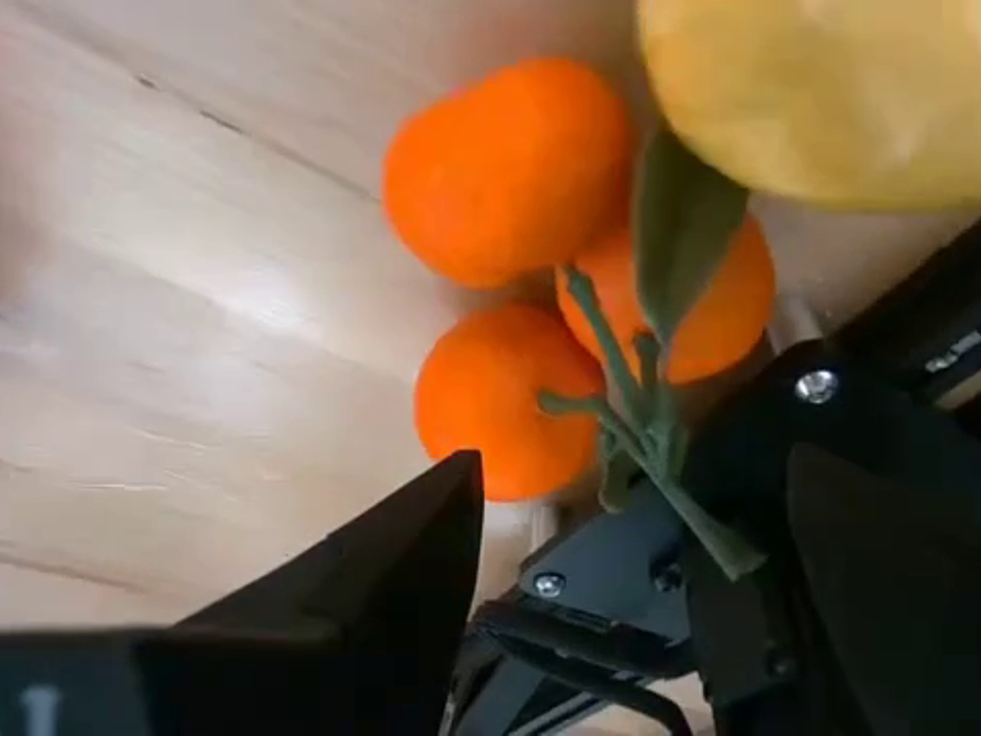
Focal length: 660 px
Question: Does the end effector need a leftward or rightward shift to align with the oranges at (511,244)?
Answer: Left

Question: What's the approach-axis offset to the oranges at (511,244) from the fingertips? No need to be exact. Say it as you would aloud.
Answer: Ten millimetres

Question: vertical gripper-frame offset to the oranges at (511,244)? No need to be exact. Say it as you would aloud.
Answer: Up thirty-seven millimetres

